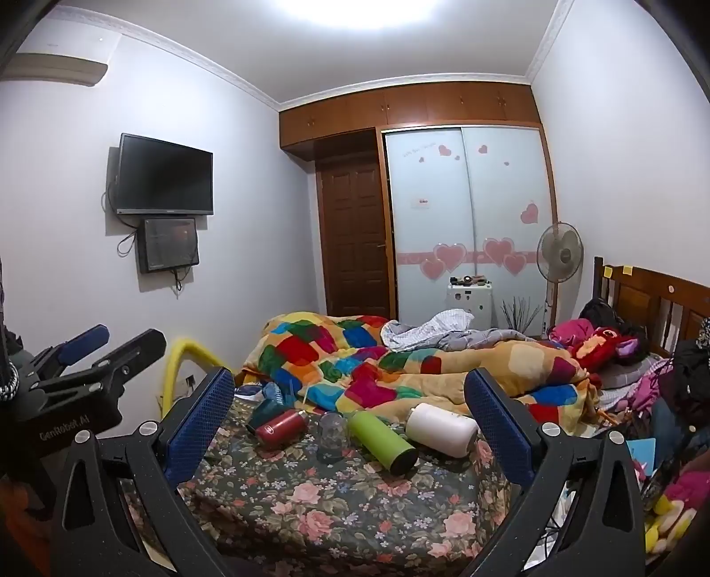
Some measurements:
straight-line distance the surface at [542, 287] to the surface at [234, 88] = 3.20 meters
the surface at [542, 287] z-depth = 1.97 meters
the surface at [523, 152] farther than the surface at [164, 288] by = 0.47 meters
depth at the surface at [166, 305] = 1.35 meters
